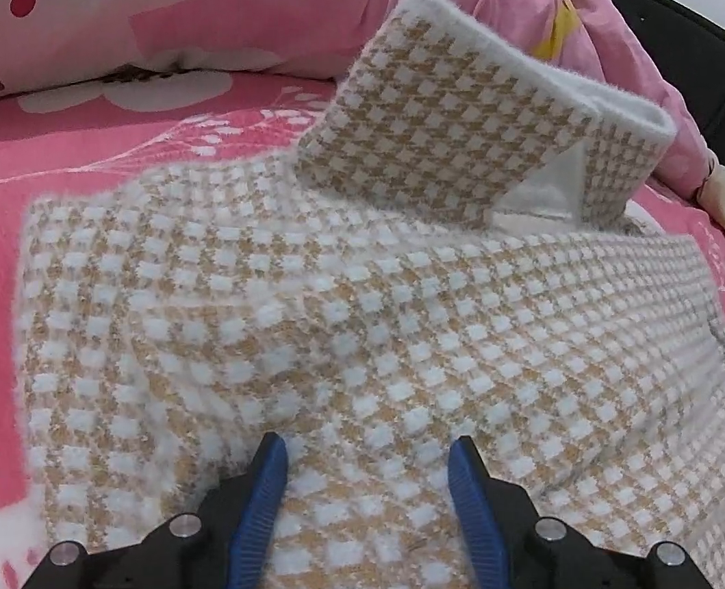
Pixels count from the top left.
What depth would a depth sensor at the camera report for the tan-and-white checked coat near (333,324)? Close to 0.116 m.
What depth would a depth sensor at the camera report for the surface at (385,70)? Close to 0.154 m.
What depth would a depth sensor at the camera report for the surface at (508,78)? Close to 0.152 m.
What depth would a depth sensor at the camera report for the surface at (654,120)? Close to 0.199 m.
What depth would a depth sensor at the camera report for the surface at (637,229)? Close to 0.273 m.
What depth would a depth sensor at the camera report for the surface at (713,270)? Close to 0.317 m.
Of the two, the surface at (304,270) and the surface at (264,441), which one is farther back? The surface at (304,270) is farther.
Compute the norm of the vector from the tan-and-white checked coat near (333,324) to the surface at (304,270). They're about 0.023 m apart.
